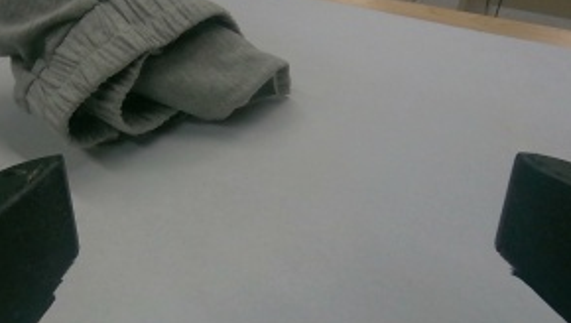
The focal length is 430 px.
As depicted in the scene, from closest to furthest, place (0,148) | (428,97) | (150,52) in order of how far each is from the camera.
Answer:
(150,52) → (0,148) → (428,97)

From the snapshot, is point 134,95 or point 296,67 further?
point 296,67

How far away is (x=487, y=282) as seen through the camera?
197mm

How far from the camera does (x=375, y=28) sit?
0.429 meters

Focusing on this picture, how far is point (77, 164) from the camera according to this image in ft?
0.856

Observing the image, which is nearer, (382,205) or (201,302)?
(201,302)

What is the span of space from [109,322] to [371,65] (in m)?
0.280

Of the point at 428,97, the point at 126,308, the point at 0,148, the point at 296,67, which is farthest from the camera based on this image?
the point at 296,67

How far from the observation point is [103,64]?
0.231 metres

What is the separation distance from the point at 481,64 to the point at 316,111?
15.7cm

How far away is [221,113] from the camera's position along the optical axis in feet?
0.907

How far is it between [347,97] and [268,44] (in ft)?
0.379

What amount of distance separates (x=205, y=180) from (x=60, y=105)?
3.57 inches

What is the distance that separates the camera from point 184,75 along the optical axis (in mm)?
266

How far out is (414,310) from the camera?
0.606 ft

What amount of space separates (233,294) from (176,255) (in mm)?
38

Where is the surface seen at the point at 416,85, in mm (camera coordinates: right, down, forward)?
(100, -58, 338)

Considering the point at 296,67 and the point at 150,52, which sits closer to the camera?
the point at 150,52

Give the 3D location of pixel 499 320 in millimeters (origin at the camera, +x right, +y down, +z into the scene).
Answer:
(89, 66, 182)

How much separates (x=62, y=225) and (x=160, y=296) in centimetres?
12.3

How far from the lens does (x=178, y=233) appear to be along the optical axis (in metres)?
0.218

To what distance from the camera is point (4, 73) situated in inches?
14.08

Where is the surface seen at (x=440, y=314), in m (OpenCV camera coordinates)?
(0.065, 0.065, 0.184)
